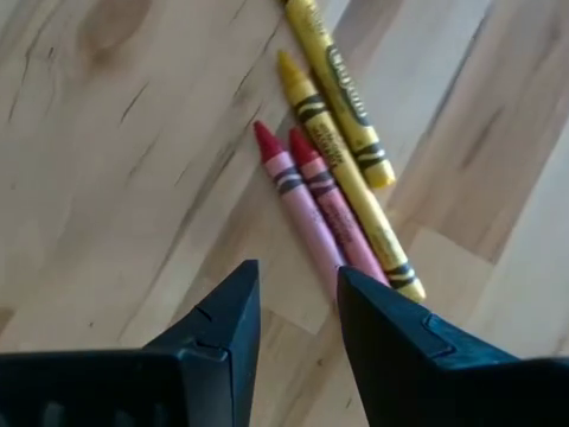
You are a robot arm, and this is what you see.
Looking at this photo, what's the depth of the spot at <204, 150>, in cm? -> It's 12.8 cm away.
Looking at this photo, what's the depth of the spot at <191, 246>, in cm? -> It's 12.6 cm away.
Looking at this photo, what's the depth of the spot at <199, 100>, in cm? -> It's 12.9 cm away.
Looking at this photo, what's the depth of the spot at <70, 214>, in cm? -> It's 12.2 cm away.
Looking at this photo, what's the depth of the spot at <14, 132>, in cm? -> It's 12.2 cm away.
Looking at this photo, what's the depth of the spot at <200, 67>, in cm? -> It's 12.9 cm away.
